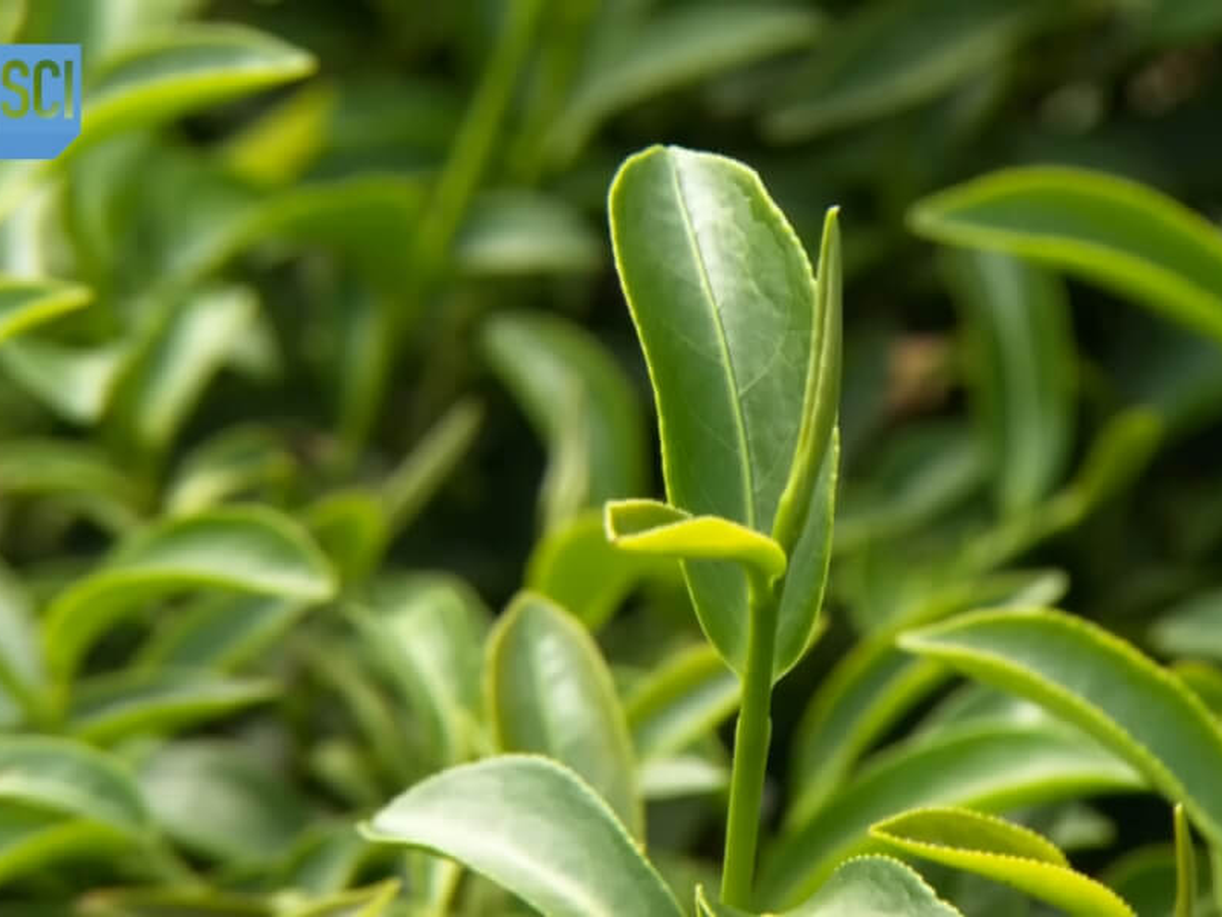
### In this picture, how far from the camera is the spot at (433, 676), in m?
About 0.375 m.

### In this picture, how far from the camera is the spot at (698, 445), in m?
About 0.287 m.

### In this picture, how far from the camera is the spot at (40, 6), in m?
About 0.432 m.

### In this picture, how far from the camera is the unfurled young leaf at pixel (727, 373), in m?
About 0.290 m.

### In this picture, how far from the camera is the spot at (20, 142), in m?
About 0.412 m.

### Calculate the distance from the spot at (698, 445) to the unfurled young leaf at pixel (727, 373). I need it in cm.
About 0.8 cm.

